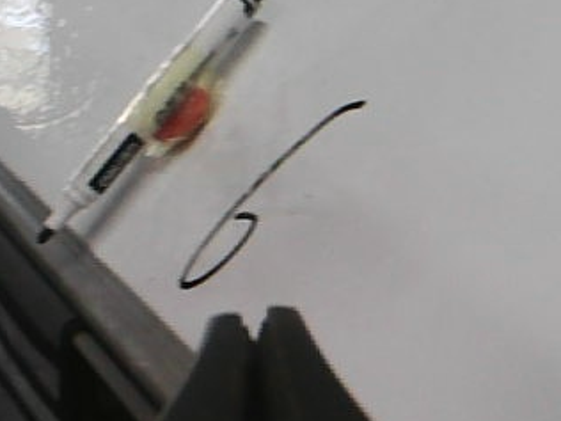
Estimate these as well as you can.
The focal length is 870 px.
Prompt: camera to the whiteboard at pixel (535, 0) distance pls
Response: It's 30.6 centimeters away.

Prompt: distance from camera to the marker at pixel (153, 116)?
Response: Close to 36.1 centimeters.

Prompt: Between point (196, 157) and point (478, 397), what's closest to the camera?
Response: Point (478, 397) is nearer the lens.

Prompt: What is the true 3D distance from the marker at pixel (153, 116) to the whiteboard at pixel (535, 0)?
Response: About 15.8 centimeters, straight-line.

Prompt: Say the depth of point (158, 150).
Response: Roughly 37.7 centimeters from the viewpoint.

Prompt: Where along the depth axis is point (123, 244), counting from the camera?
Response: I'd say 36.3 centimeters.

